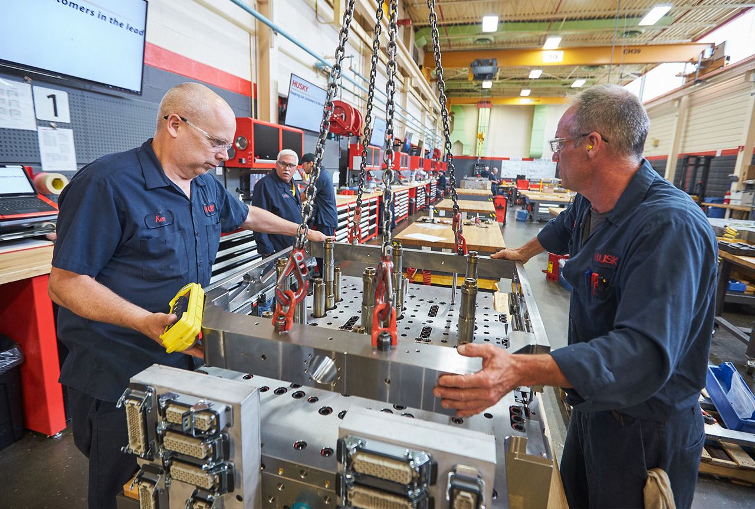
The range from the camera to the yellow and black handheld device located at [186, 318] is 0.98 m.
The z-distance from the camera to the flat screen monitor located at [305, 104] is 4.72 m.
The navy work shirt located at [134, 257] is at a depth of 1.26 m.
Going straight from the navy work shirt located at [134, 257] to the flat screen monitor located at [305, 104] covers 3.78 m.
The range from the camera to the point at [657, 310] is 0.91 m.
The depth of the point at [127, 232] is 1.24 m.
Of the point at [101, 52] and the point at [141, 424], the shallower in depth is the point at [141, 424].
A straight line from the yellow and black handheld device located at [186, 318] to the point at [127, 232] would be 0.42 m long.
